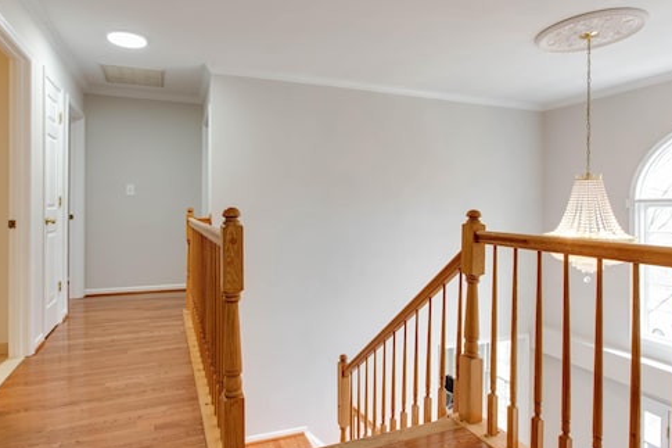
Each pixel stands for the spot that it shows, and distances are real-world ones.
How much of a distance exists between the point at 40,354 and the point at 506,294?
187 inches

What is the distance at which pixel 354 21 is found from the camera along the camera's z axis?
2475 mm

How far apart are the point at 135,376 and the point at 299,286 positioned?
177 centimetres

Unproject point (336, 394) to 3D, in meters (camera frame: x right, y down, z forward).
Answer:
(-0.02, 1.70, 3.85)

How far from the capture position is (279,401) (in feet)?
11.8

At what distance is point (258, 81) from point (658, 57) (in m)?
3.43

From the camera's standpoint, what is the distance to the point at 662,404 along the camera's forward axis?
3910mm

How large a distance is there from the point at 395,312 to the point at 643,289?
8.38 feet

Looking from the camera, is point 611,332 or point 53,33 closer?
point 53,33

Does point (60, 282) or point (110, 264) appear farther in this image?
point (110, 264)

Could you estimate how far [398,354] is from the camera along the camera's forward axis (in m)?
4.22

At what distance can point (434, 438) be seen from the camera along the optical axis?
171cm

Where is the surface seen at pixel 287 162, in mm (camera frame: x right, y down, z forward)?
(-485, -598, 3567)

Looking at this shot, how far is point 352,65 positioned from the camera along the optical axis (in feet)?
10.9

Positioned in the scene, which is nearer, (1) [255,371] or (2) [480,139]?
(1) [255,371]

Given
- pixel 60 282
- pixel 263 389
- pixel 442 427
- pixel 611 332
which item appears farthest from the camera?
pixel 611 332

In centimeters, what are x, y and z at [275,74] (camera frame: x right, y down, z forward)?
(-59, -142, 342)

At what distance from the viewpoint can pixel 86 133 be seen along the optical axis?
12.4 feet

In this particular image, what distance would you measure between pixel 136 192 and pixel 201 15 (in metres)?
2.44

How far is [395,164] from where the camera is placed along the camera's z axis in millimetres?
4114

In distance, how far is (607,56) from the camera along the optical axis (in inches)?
129

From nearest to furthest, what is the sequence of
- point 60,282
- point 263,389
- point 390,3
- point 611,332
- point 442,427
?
point 442,427 < point 390,3 < point 60,282 < point 263,389 < point 611,332

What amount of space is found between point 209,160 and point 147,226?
58.2 inches
